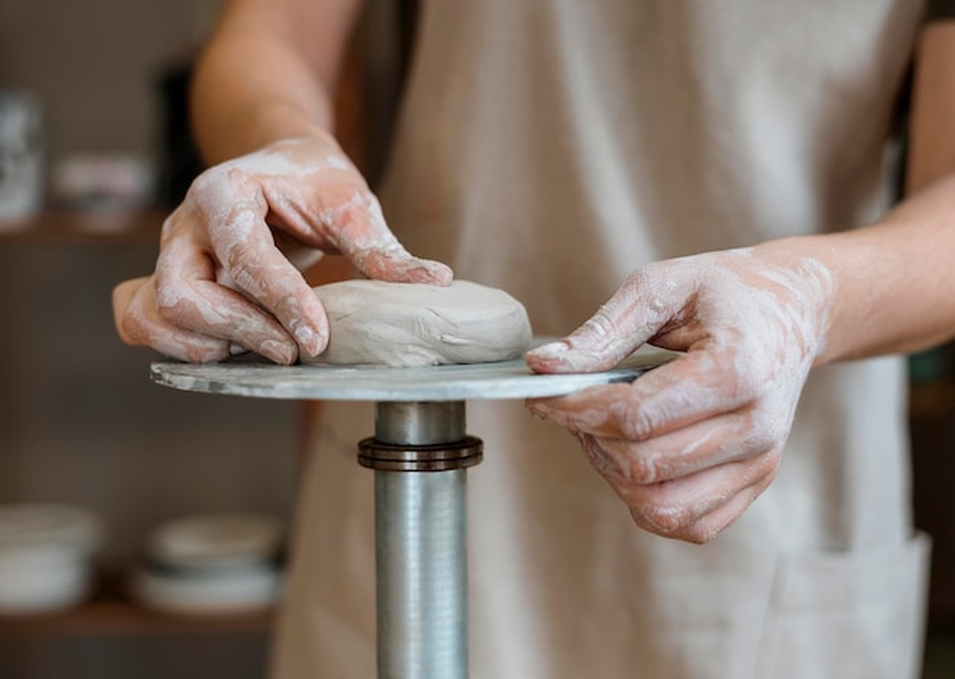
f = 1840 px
Report the depth value at the round metal disc at column 394, row 380. In centimeters, please. Number only. 73.6
Where along the depth axis is the stacked white bowl at column 212, row 565, counting from the camera in centimeters? Number only. 165.9
Which one is closer to the lens, point column 41, row 565 or point column 787, row 350, in this image? point column 787, row 350
Estimate depth: the lump of wet clay at column 421, row 325. In centimeters, please. Number only. 81.4
I want to know how far point column 641, row 2 is from the camera. In centimeters, please. Number only. 106.5
